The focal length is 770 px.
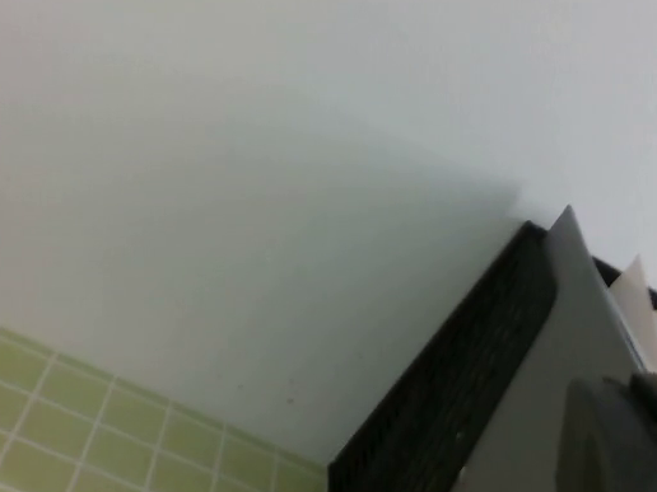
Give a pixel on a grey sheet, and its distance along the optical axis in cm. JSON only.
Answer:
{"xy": [544, 355], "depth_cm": 48.5}

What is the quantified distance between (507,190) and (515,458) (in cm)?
18.8

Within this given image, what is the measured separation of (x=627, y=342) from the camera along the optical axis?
425 mm

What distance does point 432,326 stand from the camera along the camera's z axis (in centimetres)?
61.5

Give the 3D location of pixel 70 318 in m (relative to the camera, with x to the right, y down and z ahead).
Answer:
(-0.199, 0.056, 0.603)

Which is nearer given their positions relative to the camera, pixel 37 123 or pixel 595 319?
pixel 595 319

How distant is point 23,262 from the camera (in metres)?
0.58

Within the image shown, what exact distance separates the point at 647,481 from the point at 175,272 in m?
0.52

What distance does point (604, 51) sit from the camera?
19.67 inches

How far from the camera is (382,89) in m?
0.51

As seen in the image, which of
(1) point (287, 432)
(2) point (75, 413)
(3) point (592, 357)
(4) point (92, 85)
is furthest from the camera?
(1) point (287, 432)

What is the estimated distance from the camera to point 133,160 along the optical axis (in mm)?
538

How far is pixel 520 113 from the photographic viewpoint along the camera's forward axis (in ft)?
1.71

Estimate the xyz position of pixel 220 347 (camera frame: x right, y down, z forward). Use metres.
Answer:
(-0.086, 0.081, 0.621)

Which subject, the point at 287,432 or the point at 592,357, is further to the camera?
the point at 287,432

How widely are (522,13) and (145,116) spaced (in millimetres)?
253

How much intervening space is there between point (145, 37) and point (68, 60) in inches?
2.10

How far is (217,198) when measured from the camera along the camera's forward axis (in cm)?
55.4
